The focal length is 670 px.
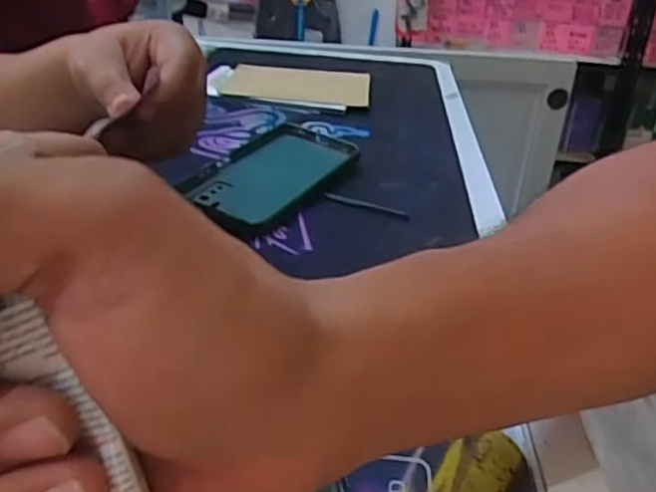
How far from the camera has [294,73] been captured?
0.76 metres

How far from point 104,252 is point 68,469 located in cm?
4.5

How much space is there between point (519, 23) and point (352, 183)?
5.821ft

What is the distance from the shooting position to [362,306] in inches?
6.62

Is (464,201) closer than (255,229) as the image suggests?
No

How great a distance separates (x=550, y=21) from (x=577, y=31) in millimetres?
147

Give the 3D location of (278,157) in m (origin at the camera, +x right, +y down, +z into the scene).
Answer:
(-0.039, -0.070, 0.529)

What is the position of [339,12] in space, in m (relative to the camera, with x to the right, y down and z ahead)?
(0.040, -0.809, 2.317)

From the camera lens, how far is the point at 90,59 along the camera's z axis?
378 millimetres

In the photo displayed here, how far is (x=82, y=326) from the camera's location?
12.2 centimetres

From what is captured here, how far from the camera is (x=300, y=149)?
0.55m

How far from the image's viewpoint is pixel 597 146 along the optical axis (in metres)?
2.42

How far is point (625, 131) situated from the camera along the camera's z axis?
2.42 metres

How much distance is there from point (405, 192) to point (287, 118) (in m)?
0.19

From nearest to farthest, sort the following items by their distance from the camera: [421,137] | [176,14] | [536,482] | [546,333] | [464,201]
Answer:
1. [546,333]
2. [536,482]
3. [464,201]
4. [421,137]
5. [176,14]

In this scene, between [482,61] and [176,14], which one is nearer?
[482,61]

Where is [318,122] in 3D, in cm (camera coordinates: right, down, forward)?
(-0.9, -11.8, 63.5)

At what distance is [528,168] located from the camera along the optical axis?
108.9 centimetres

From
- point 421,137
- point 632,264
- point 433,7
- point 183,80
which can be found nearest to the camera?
point 632,264

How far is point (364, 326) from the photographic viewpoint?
165 mm

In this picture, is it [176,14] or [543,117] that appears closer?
[543,117]

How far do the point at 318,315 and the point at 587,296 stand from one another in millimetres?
109

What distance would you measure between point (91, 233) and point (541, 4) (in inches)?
86.96
